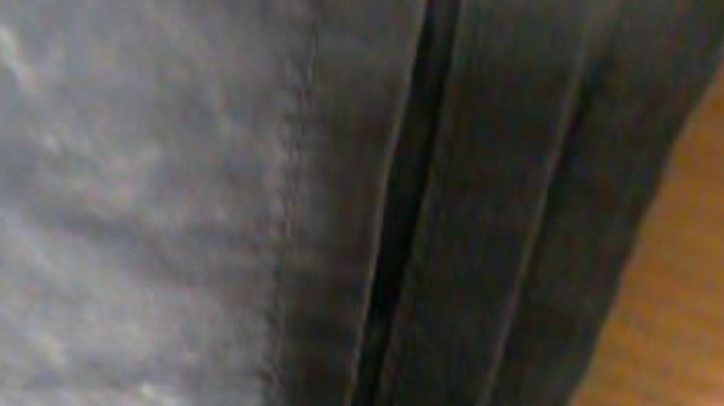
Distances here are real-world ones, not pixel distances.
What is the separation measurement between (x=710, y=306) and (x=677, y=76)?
0.088 ft

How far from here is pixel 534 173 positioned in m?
0.08

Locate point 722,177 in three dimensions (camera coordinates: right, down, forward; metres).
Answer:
(0.038, -0.002, 0.077)

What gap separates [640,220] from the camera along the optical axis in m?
0.08

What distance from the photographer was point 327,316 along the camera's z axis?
0.09m

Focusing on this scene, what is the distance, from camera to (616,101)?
0.07 m

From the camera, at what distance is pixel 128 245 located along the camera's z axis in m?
0.08

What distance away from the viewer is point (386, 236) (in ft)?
0.27

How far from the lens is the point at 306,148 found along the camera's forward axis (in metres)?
0.08

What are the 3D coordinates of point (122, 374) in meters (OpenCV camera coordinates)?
(-0.034, 0.024, 0.089)

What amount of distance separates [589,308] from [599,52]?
1.15 inches

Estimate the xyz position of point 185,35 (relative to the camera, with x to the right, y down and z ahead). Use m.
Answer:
(-0.020, -0.019, 0.075)

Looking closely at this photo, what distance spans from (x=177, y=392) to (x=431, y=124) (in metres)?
0.05

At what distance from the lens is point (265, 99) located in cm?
7.7

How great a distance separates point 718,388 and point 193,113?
0.07 metres

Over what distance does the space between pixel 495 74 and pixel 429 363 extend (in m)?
0.04

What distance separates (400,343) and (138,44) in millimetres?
48

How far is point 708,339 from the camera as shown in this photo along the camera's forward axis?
0.08 m
